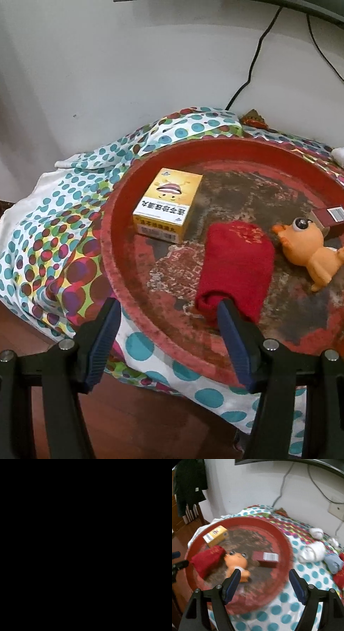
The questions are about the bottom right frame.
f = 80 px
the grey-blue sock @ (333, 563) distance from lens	14.2 cm
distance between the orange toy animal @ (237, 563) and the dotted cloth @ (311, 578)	19.2 cm
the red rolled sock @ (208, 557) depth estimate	17.0 cm
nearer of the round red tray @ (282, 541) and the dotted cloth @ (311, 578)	the dotted cloth
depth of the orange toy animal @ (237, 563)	16.7 cm
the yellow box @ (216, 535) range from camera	24.4 cm
